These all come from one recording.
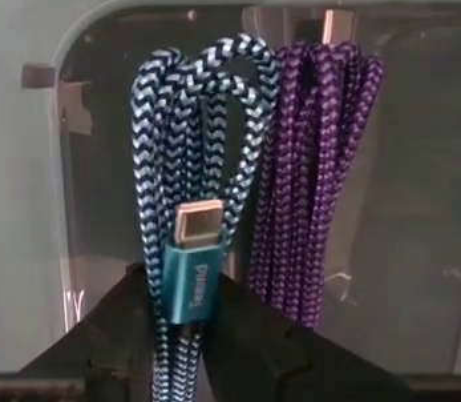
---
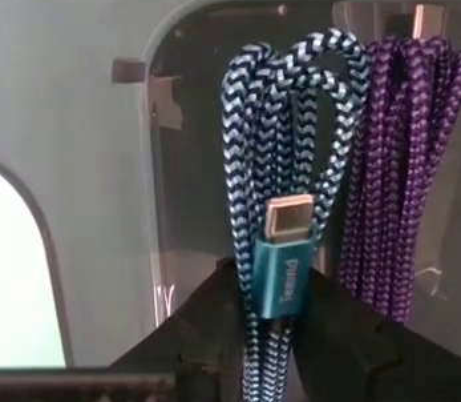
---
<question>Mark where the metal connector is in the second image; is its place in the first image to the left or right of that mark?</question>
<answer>left</answer>
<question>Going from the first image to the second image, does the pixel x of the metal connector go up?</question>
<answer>yes</answer>
